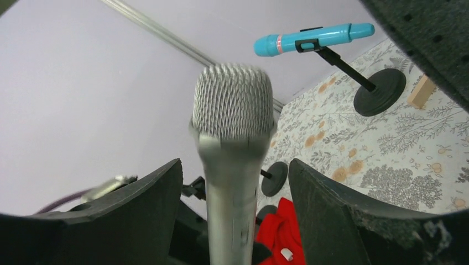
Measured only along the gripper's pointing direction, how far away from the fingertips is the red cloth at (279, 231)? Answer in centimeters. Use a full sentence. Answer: Along where the gripper points, the separation between its tips and the red cloth at (279, 231) is 9.5 cm.
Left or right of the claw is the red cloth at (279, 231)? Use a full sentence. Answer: With the gripper as reference, the red cloth at (279, 231) sits to the right.
